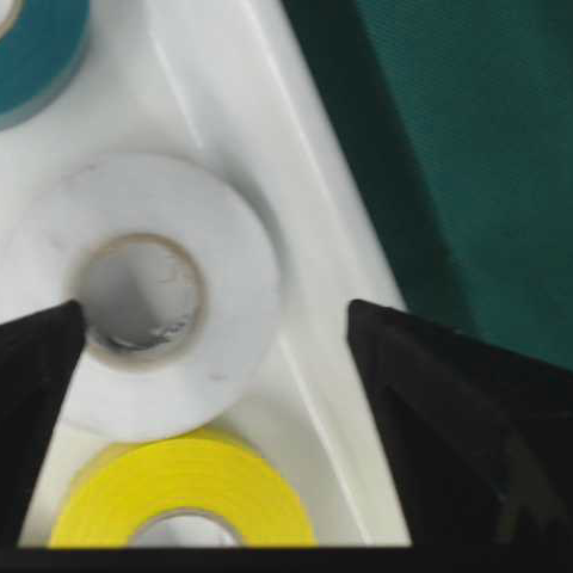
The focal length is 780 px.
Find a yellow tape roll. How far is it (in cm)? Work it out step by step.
Pixel: (203, 472)
Endpoints: (73, 489), (290, 487)
Size in pixels = sqrt((290 - 73)^2 + (489 - 487)^2) = 217 px
Physical size ≈ 5.9 cm
Depth = focal length * physical size / size in pixels = 780 * 5.9 / 217 = 21.2 cm
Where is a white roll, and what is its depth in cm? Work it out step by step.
Pixel: (142, 238)
Endpoints: (63, 181), (224, 407)
Size in pixels = sqrt((224 - 63)^2 + (407 - 181)^2) = 277 px
Physical size ≈ 7.5 cm
Depth = focal length * physical size / size in pixels = 780 * 7.5 / 277 = 21.1 cm
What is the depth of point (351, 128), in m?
0.235
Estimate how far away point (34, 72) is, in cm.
20.2
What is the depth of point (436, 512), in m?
0.118
